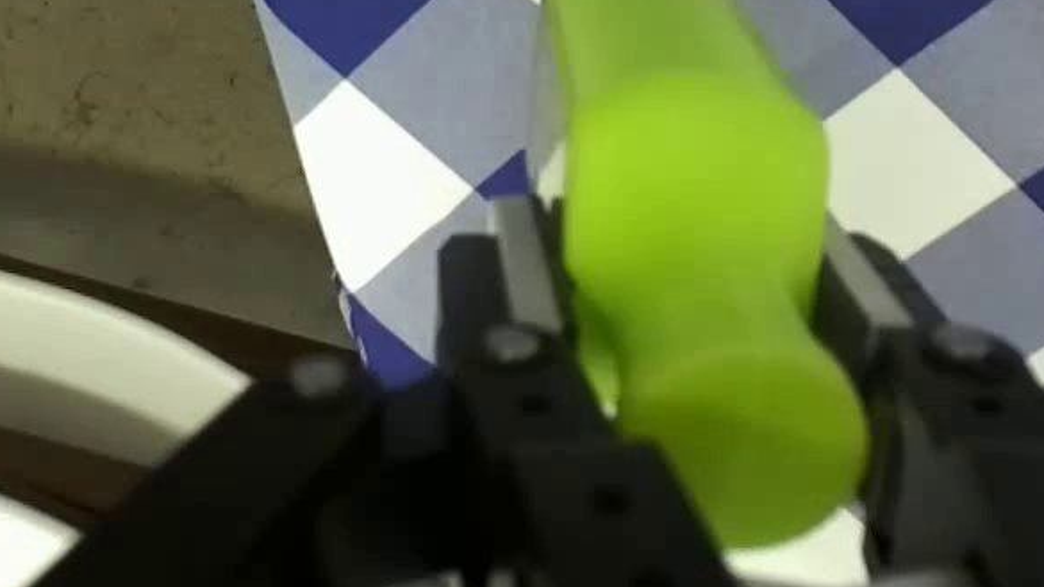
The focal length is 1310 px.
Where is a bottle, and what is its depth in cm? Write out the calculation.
Position in the image: (695, 182)
Edges: (561, 265), (828, 206)
Size in the image = √((828 − 561)² + (265 − 206)²) = 273 px
Physical size ≈ 3.1 cm
Distance = focal length × physical size / size in the image = 1310 × 3.1 / 273 = 14.9 cm
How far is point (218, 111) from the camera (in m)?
1.125
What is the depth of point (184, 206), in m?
1.180
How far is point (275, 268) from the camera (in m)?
1.200
